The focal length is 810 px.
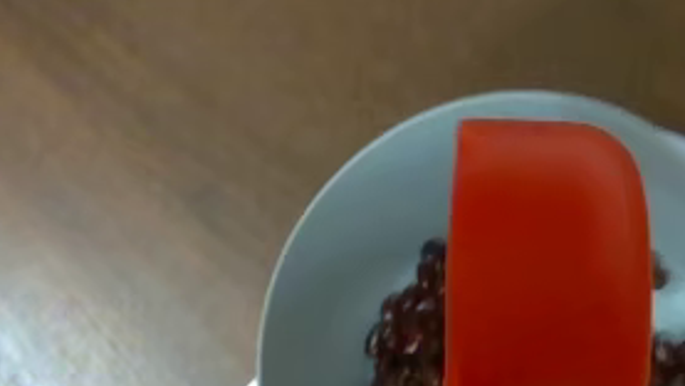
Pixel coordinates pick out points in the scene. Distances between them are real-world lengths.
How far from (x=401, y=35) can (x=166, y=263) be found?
0.435ft

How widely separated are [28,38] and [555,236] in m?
0.383

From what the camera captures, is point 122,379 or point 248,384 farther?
point 122,379

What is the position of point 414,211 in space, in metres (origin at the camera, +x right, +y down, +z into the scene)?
(0.021, 0.005, 0.225)

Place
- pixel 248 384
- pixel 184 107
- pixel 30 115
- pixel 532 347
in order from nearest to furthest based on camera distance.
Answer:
1. pixel 532 347
2. pixel 248 384
3. pixel 184 107
4. pixel 30 115

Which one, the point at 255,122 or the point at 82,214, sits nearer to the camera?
the point at 255,122

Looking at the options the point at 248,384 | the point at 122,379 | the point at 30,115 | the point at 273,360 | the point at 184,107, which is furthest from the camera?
the point at 30,115

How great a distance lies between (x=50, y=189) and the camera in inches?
15.13

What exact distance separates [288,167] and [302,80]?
0.127ft

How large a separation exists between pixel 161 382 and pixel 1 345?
0.089m

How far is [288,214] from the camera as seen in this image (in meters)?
0.321

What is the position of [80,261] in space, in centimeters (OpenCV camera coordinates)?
(-11.0, 3.0, 36.1)

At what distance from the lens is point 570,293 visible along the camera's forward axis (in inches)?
3.93

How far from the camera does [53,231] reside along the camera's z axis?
374mm

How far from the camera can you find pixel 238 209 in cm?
33.3

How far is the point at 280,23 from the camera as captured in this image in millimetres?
360

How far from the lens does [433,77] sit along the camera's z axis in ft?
1.032

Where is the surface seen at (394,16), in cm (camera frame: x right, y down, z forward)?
(2.2, -7.2, 33.5)

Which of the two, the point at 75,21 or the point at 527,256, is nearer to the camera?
the point at 527,256

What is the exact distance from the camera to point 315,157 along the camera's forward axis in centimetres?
32.5

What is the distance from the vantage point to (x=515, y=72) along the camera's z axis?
29.9 cm

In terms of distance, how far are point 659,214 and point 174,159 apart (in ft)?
0.731

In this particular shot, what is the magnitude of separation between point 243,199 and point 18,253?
0.381ft
